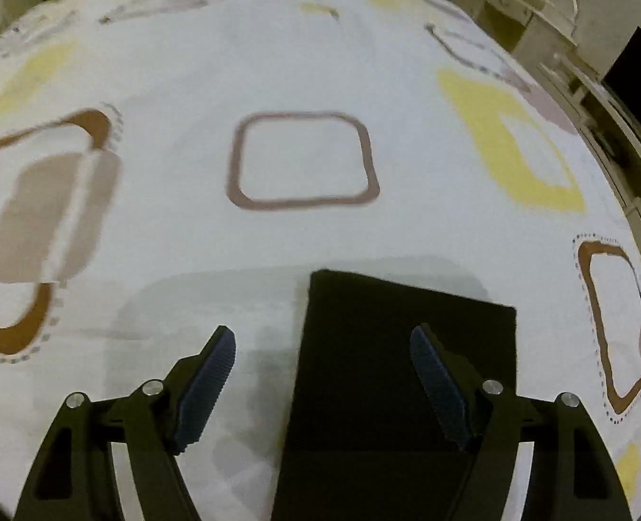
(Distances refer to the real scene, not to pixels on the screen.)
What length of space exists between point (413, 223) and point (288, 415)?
5.69 inches

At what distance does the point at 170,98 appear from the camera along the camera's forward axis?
0.211 meters

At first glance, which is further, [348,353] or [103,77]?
[103,77]

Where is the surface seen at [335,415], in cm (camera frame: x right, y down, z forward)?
(0.7, 7.5, 12.9)

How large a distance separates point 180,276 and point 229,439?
0.295ft

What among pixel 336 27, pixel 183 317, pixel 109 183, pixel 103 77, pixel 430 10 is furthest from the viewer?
pixel 430 10

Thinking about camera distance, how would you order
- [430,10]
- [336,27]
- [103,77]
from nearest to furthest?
[103,77] < [336,27] < [430,10]

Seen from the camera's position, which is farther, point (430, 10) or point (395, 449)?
point (430, 10)

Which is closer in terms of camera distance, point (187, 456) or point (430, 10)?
point (187, 456)

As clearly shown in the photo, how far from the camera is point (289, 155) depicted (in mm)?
202

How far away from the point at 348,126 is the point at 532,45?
1.885 m

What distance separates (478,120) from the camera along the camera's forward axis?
0.287m

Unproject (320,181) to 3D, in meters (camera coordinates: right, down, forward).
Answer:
(0.000, -0.054, 0.196)

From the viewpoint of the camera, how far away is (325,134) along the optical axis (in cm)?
21.8

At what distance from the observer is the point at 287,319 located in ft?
0.498

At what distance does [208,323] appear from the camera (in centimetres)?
14.3

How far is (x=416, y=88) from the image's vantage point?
0.287m

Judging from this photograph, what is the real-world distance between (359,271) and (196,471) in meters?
0.144

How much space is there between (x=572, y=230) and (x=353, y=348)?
0.295 m

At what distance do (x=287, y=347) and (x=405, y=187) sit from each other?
142 millimetres

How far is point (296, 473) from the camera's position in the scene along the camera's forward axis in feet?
0.372

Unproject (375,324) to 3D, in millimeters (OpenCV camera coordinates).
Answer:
(29, 34, 151)

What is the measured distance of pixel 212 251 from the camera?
16.0 centimetres
